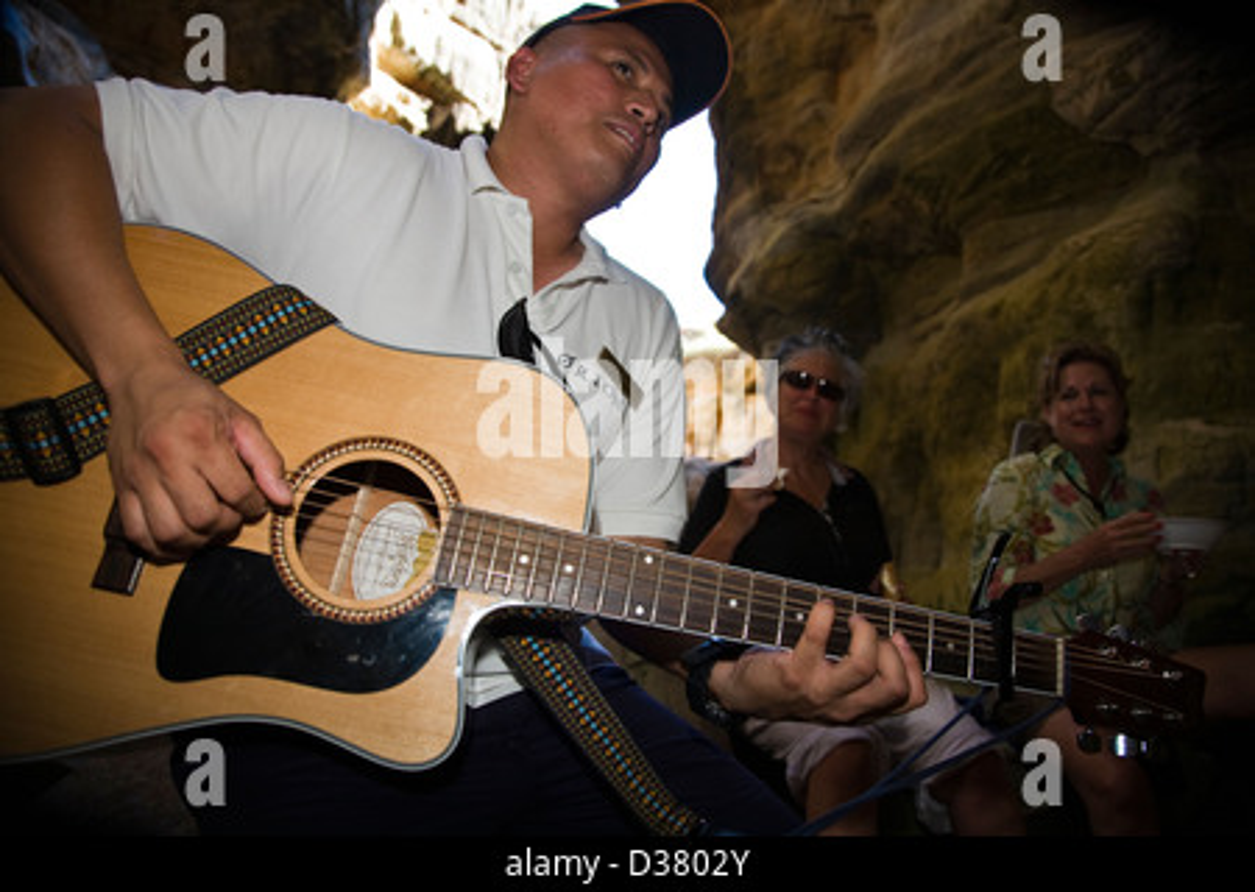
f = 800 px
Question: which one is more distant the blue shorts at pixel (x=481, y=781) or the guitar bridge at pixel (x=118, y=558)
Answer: The blue shorts is further.

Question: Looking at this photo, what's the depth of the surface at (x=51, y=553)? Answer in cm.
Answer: That's 49 centimetres.

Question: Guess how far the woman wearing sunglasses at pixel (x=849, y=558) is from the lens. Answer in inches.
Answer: About 52 inches.

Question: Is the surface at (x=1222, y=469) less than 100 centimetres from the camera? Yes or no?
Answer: no

